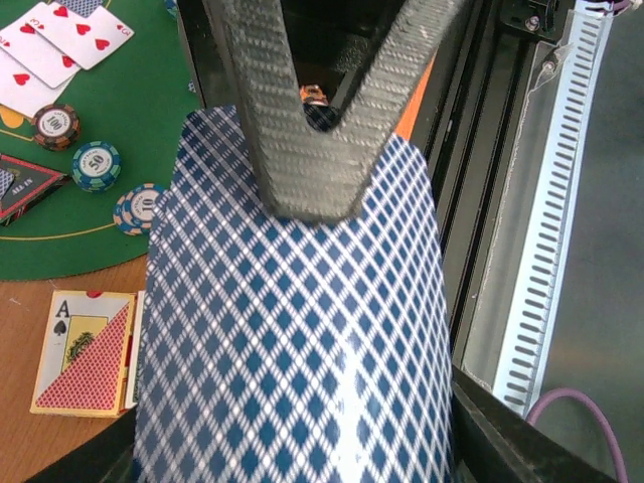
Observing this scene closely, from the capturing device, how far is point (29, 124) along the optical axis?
0.359 meters

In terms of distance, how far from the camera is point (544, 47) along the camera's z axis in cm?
42.0

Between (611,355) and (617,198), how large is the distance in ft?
0.502

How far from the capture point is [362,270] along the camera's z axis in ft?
0.212

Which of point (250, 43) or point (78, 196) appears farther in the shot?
point (78, 196)

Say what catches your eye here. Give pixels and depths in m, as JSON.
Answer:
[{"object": "card box", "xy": [86, 352], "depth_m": 0.300}, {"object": "green felt mat", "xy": [60, 247], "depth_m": 0.335}]

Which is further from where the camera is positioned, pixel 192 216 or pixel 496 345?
pixel 496 345

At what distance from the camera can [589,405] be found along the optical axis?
32.4cm

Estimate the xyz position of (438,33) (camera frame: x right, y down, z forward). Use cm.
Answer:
(2.3, -4.0, 7.5)

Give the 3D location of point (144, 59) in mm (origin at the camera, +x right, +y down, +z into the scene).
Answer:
(-171, -180, 383)

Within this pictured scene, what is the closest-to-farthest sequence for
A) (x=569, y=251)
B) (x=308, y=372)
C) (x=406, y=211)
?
(x=308, y=372) < (x=406, y=211) < (x=569, y=251)

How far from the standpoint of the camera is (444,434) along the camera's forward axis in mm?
69

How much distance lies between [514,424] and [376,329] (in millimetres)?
27

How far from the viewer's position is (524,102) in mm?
403

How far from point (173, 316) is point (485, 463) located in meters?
0.057

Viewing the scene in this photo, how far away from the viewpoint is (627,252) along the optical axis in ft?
1.221

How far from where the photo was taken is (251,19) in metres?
0.064

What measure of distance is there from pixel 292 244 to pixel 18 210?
36.9 cm
